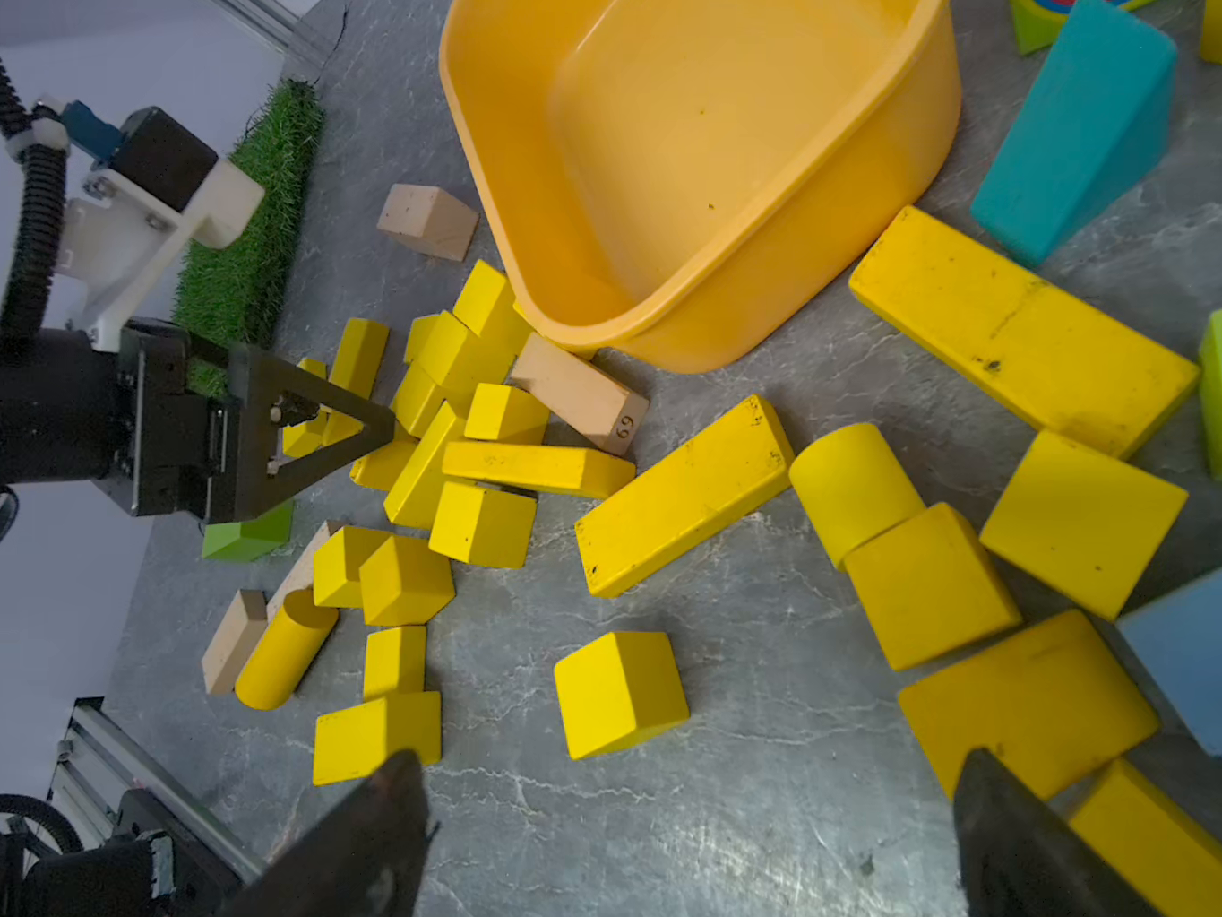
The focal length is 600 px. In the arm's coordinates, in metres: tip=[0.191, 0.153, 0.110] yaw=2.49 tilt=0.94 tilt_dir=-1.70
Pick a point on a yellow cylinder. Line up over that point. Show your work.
Yellow cylinder: pixel (856, 492)
Going straight down, the gripper lands at: (884, 732)
Error right in the image ≈ 0.007 m (measured parallel to the ground, though from here the point appears left of the landing spot)
Error up in the image ≈ 0.059 m
Image right, in the arm's axes = (cos(yaw), sin(yaw)) = (cos(2.49), sin(2.49)) = (-0.795, 0.606)
Image up, in the arm's axes = (-sin(yaw), cos(yaw)) = (-0.606, -0.795)
Move = error right * image right + error up * image up = 0.007 * (-0.795, 0.606) + 0.059 * (-0.606, -0.795) = (-0.041, -0.043) m
New position = tip + move = (0.191, 0.153) + (-0.041, -0.043) = (0.150, 0.110) m
Length of the move = sqrt((-0.041)^2 + (-0.043)^2) = 0.059 m
Lined up already (within 0.02 m)? 0.059 >= 0.02, so no
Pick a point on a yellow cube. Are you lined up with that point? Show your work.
Yellow cube: pixel (617, 679)
Going straight down, the gripper lands at: (884, 732)
Error right in the image ≈ -0.075 m
Error up in the image ≈ 0.012 m
Image right, in the arm's axes = (cos(yaw), sin(yaw)) = (cos(2.49), sin(2.49)) = (-0.795, 0.606)
Image up, in the arm's axes = (-sin(yaw), cos(yaw)) = (-0.606, -0.795)
Move = error right * image right + error up * image up = -0.075 * (-0.795, 0.606) + 0.012 * (-0.606, -0.795) = (0.052, -0.055) m
New position = tip + move = (0.191, 0.153) + (0.052, -0.055) = (0.243, 0.098) m
Length of the move = sqrt(0.052^2 + (-0.055)^2) = 0.076 m
Lined up (within 0.02 m)? 0.076 >= 0.02, so no
